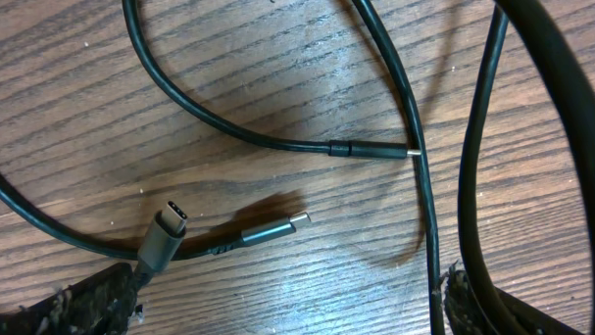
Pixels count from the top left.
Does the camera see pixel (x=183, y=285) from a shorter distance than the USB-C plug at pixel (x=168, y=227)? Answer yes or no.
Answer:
no
